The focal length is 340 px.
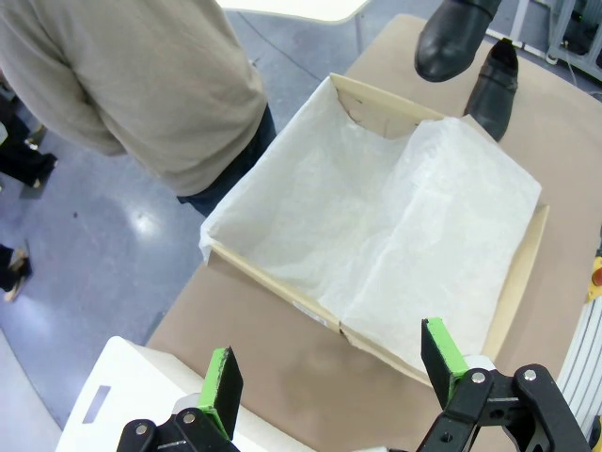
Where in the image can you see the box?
(520, 283)

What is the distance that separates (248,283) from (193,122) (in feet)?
0.979

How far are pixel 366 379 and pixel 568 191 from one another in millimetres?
494

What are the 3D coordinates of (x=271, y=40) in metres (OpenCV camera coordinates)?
(-0.199, -1.277, 2.050)

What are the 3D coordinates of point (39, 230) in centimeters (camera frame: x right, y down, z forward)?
(-193.4, -0.7, 200.2)

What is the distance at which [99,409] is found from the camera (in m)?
0.411

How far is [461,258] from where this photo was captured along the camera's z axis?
42.4 cm

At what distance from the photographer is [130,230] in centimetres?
181.4

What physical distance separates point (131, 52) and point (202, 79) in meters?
0.142

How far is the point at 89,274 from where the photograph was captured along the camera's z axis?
69.58 inches

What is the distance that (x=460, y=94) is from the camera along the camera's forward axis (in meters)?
0.603

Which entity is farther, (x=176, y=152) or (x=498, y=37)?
(x=498, y=37)

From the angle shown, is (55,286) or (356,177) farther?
(55,286)

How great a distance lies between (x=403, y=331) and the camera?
0.381 metres

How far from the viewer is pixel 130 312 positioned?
162.6cm

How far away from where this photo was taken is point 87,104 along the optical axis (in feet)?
1.532

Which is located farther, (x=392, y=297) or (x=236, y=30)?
(x=236, y=30)

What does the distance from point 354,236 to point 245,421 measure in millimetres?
315
